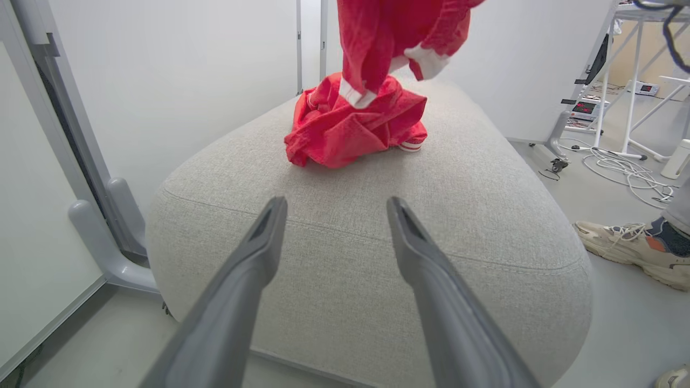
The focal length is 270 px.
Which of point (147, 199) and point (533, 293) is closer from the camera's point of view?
point (533, 293)

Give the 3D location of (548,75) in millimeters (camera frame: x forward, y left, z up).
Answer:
(1144, -920, 497)

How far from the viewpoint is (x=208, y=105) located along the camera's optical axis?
75.0cm

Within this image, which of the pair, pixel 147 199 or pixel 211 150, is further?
pixel 147 199

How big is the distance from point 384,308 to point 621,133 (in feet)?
7.939

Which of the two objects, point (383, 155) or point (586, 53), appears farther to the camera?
point (586, 53)

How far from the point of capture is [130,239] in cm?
55.9

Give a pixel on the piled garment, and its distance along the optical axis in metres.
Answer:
(350, 129), 0.274 metres

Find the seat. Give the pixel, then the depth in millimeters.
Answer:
(485, 178), 323 millimeters

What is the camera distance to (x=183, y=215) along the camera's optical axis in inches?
12.17

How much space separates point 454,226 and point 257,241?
0.230m

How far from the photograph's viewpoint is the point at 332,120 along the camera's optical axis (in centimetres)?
28.4

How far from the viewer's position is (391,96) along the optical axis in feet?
0.939

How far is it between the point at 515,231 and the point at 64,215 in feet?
2.178

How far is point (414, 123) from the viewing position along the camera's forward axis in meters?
0.325

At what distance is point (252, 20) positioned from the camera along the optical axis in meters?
0.882

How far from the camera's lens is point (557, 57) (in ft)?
3.626

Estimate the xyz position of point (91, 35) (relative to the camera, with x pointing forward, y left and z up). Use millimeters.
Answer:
(426, 430, 257)

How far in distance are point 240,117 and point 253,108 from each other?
0.094m
